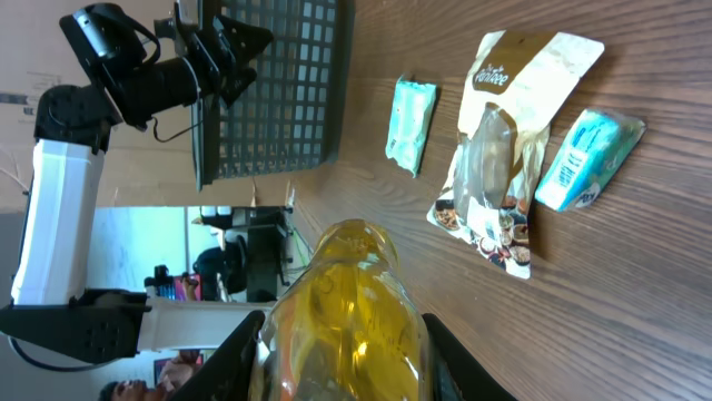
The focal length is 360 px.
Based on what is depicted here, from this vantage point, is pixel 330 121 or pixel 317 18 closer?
pixel 317 18

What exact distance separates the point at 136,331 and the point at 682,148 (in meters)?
0.556

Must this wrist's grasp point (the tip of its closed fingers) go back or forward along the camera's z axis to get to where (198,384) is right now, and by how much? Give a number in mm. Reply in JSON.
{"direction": "back", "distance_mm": 35}

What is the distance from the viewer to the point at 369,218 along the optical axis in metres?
0.647

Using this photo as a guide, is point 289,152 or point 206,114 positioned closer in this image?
point 206,114

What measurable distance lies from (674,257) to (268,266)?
4.336 metres

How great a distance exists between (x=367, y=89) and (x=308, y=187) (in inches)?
14.53

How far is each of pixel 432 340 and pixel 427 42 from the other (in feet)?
1.574

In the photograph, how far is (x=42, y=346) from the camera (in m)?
0.427

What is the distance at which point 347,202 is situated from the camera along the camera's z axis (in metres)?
0.729

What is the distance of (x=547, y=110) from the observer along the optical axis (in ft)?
0.953

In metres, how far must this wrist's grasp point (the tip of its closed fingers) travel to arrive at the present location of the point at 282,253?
4.392

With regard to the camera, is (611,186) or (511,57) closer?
(611,186)

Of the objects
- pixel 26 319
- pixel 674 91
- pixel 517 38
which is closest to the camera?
pixel 674 91

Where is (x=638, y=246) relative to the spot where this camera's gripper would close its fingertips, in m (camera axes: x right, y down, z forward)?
(0.214, 0.001, 0.172)

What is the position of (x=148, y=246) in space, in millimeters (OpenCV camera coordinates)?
(-2320, 547, 4075)

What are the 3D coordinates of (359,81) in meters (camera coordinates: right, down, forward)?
(0.014, -0.217, 0.671)

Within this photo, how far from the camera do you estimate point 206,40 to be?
0.464 m

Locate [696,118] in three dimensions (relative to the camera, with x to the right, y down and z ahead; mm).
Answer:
(226, -53, 235)

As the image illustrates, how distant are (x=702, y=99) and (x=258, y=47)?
461 mm

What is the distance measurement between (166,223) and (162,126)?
11.946ft

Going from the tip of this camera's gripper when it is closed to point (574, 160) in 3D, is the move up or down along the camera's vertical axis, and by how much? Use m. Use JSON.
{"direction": "up", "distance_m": 0.062}

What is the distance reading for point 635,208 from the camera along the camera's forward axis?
0.879 ft

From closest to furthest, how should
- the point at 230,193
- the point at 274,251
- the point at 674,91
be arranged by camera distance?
the point at 674,91 → the point at 230,193 → the point at 274,251

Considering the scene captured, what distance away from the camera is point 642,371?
266mm

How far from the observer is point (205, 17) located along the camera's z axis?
0.502m

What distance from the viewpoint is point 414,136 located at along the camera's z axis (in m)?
0.489
